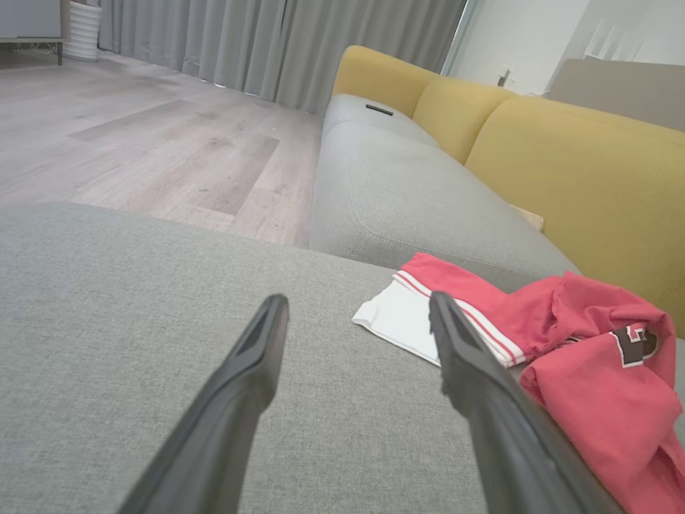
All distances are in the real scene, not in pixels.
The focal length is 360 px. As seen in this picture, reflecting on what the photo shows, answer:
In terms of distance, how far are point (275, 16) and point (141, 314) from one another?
362.2 centimetres

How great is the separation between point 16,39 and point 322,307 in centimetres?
264.3

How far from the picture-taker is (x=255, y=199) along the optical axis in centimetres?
139.9

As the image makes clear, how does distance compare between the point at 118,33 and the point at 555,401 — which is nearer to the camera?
the point at 555,401

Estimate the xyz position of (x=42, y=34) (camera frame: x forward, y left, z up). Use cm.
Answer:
(209.0, 173.9, 129.2)

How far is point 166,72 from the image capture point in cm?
311.2

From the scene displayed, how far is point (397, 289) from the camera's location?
384 millimetres

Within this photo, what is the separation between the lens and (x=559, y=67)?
5.367ft

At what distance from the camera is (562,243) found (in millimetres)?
899

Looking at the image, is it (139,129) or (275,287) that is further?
(139,129)

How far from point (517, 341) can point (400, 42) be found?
3.638 metres

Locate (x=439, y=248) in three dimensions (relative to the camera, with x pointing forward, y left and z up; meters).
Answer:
(0.635, -0.174, 0.015)

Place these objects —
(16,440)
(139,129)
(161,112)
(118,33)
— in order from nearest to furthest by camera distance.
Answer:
1. (16,440)
2. (139,129)
3. (161,112)
4. (118,33)

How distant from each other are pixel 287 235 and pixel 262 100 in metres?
2.587

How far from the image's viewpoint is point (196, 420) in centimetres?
6.6

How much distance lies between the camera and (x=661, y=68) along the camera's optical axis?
109.5cm

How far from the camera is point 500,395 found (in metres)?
0.067

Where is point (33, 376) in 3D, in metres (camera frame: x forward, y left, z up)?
(0.193, 0.170, -0.065)

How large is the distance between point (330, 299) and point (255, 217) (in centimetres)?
99.8

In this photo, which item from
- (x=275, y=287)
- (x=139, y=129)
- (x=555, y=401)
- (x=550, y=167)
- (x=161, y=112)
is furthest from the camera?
(x=161, y=112)

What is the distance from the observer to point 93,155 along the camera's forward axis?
1325 millimetres

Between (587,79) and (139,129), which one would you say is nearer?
(587,79)

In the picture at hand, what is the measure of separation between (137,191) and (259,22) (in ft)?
8.855
